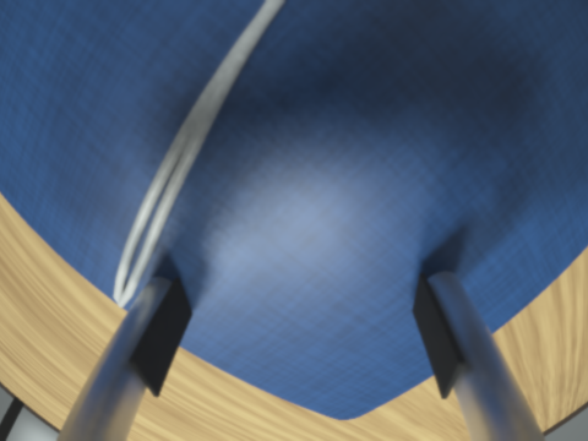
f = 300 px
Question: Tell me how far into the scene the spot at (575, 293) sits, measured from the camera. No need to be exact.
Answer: 8 cm

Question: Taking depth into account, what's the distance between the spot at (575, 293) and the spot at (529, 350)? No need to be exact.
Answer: 3 cm

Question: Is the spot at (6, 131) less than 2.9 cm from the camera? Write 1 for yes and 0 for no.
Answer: 0

